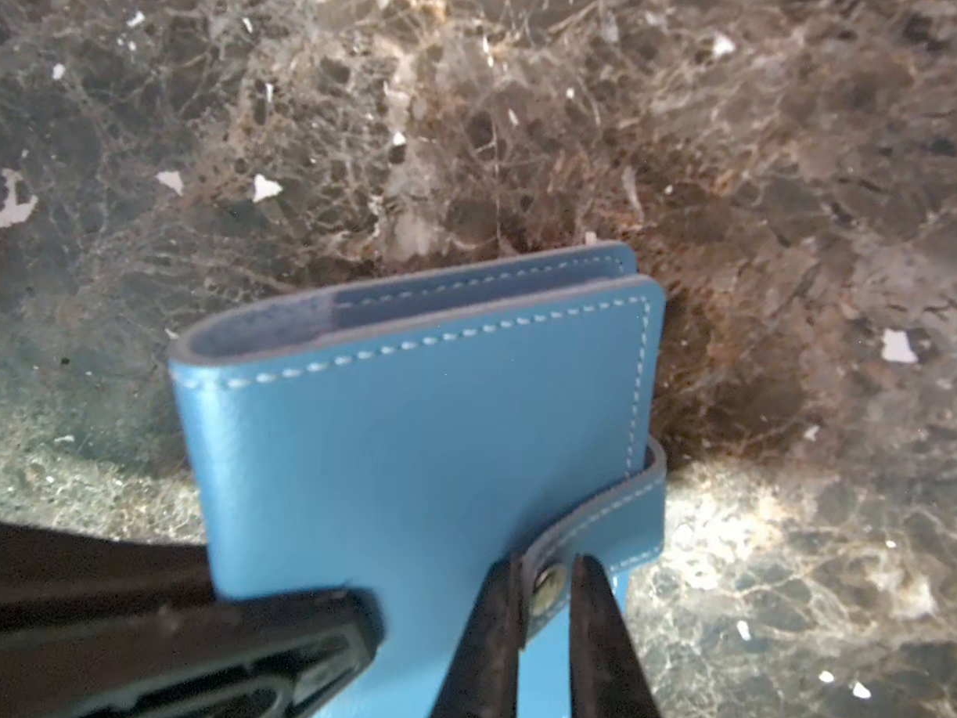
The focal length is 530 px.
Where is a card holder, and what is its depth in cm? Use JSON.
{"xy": [414, 420], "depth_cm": 7.9}
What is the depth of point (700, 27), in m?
0.106
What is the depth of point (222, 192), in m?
0.136
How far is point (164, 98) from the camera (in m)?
0.134
